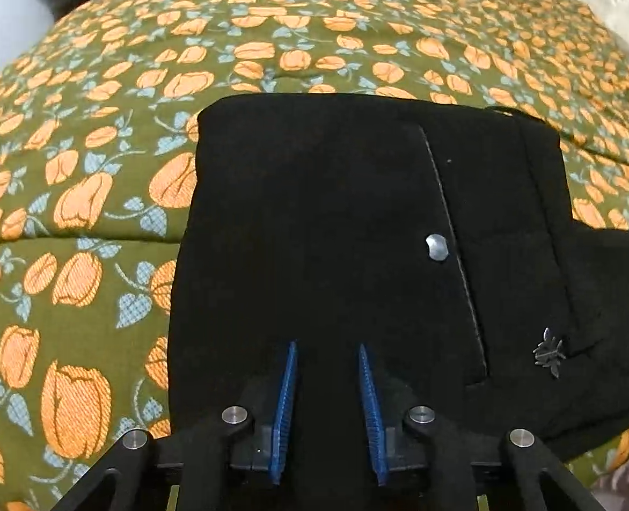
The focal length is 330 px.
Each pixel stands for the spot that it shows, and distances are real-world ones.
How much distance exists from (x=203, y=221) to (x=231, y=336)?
60 millimetres

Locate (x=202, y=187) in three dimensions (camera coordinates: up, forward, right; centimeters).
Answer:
(3.6, 16.7, -5.9)

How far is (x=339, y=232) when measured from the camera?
6.32 inches

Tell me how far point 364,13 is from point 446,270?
48.3 cm

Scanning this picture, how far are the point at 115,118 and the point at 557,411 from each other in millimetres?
389

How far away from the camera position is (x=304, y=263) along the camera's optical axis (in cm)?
15.2

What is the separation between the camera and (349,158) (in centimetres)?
17.8

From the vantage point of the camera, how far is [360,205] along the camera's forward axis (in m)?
0.167

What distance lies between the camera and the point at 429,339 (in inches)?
5.60

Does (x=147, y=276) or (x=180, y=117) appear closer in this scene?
(x=147, y=276)

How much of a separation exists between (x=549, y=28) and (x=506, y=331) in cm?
120.2

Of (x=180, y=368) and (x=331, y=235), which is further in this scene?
(x=331, y=235)

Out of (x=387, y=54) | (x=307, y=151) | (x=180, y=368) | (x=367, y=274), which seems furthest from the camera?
(x=387, y=54)

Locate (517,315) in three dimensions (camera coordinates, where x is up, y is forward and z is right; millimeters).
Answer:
(-32, 152, 109)

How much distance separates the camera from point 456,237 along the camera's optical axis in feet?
0.546

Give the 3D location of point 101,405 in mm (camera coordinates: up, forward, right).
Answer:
(-69, 120, -101)

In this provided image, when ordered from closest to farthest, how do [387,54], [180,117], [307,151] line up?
1. [307,151]
2. [180,117]
3. [387,54]

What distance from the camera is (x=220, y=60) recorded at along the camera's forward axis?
0.300 meters

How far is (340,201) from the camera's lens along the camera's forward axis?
0.167 m

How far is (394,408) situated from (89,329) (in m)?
0.150

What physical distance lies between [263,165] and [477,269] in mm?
127

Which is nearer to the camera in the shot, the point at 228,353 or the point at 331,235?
the point at 228,353

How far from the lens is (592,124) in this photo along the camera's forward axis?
38.1 cm
